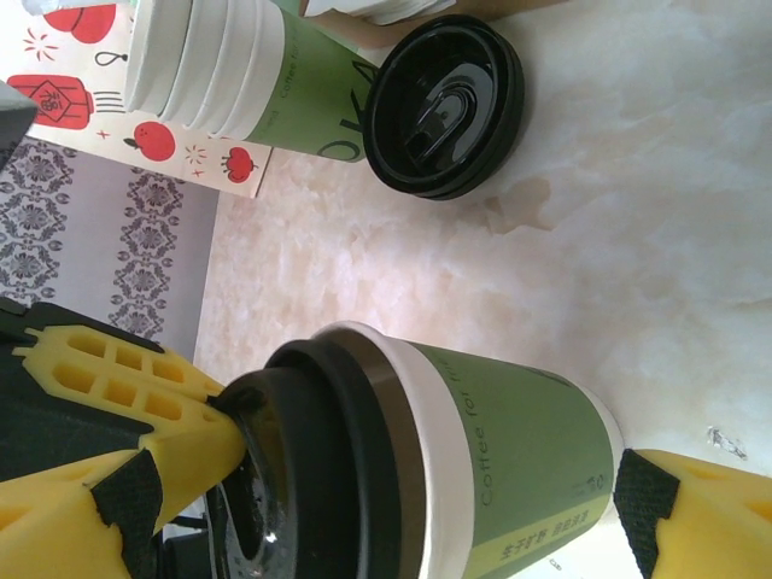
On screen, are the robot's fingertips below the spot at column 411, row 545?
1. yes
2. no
2. no
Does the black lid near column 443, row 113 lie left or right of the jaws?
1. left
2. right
2. right
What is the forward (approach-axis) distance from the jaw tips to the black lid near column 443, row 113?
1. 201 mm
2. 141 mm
1. 201 mm
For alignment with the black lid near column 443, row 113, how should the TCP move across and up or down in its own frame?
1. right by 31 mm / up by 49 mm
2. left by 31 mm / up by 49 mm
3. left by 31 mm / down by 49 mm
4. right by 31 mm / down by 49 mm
1. right by 31 mm / up by 49 mm
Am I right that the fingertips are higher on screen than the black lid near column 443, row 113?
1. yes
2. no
2. no
